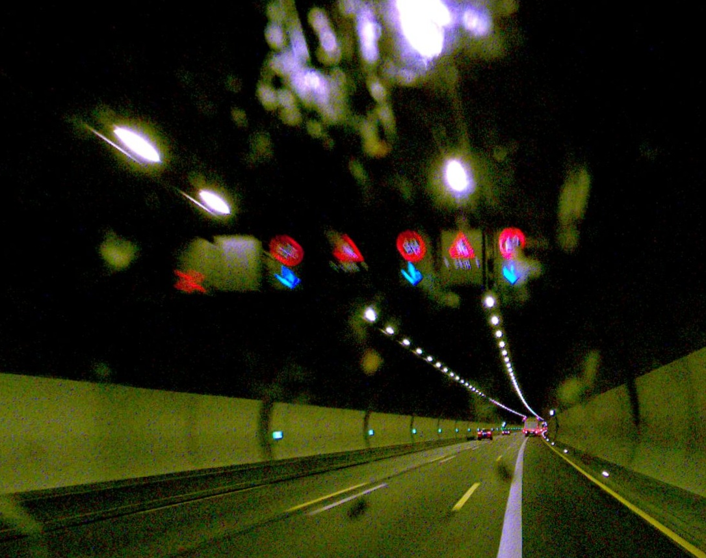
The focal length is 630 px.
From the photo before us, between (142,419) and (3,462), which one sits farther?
(142,419)

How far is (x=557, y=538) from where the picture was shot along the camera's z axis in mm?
7799

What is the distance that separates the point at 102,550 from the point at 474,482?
10.3m

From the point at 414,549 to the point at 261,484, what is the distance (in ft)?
37.4

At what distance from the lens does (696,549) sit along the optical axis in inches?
255

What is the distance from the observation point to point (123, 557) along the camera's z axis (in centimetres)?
826

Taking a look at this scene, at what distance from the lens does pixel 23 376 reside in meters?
18.5

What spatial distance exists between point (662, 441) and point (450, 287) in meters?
7.07

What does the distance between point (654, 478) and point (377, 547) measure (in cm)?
1006

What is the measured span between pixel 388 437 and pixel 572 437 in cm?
1875

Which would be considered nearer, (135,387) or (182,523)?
(182,523)

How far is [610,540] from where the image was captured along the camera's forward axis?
744 cm

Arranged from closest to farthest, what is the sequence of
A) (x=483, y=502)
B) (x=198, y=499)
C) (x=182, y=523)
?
(x=182, y=523), (x=483, y=502), (x=198, y=499)

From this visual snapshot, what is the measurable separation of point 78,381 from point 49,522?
10.0m

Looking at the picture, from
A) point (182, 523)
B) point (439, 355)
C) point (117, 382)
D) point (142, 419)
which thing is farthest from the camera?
point (439, 355)

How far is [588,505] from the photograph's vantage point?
36.0ft

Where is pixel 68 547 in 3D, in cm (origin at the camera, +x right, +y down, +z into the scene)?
(-389, 374, 946)

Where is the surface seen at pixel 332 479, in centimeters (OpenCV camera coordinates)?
(-65, 619, 1992)

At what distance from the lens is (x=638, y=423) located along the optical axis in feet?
61.9

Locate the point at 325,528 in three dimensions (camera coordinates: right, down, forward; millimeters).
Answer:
(-458, 3830, 9785)

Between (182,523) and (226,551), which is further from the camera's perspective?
(182,523)

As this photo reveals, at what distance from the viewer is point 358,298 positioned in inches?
723

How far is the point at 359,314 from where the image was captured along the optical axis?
3342 centimetres
